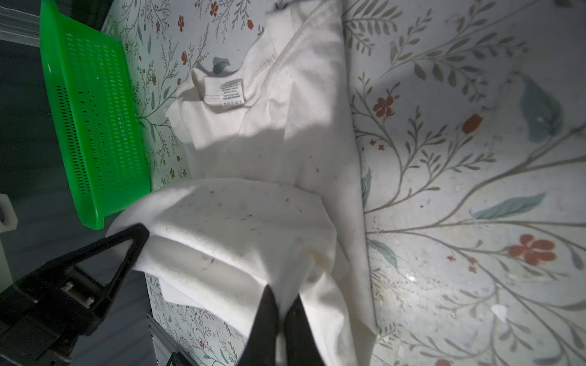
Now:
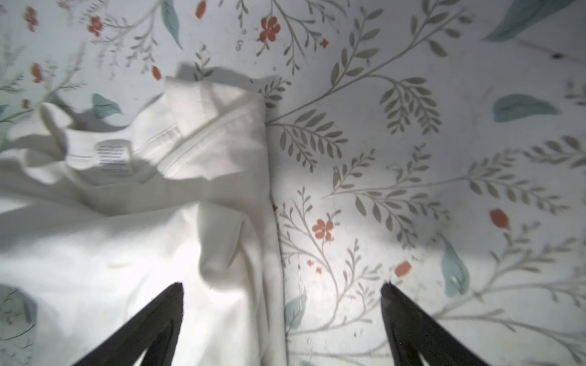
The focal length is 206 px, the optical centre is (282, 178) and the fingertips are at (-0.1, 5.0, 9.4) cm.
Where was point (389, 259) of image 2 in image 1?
[455, 117]
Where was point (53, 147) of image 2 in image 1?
[195, 99]
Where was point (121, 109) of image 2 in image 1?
[229, 62]
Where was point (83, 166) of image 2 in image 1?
[214, 102]
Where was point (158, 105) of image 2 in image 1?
[260, 41]
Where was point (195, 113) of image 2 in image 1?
[286, 31]
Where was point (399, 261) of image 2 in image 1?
[467, 116]
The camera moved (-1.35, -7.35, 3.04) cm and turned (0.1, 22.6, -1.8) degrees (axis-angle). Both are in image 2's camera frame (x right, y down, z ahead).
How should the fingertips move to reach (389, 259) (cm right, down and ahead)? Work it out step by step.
Same point in image 1: (455, 117)
Lens distortion: small
Corrected for the turn = (455, 117) rotated by (-0.1, -22.6, 1.8) degrees = (348, 133)
Parallax in y = 133 - 259 = -126 px
Pixels from centre = 133 - 178 = -45 px
Depth = (focal length * move down - pixels from centre * move ahead) / parallax = (206 * (-7.35) - (-45) * 3.04) / (-126) = (-1514.1 - (-136.8)) / (-126) = -1377.3 / (-126) = 10.9 cm
Right of the camera ≈ 5.7 cm
Down from the camera ≈ 4.0 cm
From the fingertips = (right, down, depth) - fingertips = (5.7, 4.0, 10.9) - (-0.1, 5.0, 9.4) = (5.8, -1.0, 1.5) cm
Between the fingers? no
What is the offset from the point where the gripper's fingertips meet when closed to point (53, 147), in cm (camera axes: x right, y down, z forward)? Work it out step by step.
Same point in image 1: (195, 99)
Lens distortion: small, but non-square pixels can throw off triangulation
Depth ≈ 16.9 cm
Right of the camera = (x - centre x) * depth / focal length = (53 - 282) * 16.9 / 206 = -18.8 cm
Down from the camera = (y - centre y) * depth / focal length = (147 - 178) * 16.9 / 206 = -2.5 cm
From the fingertips = (right, down, depth) - fingertips = (-18.8, -2.5, 16.9) - (-0.1, 5.0, 9.4) = (-18.7, -7.5, 7.5) cm
Between the fingers? no
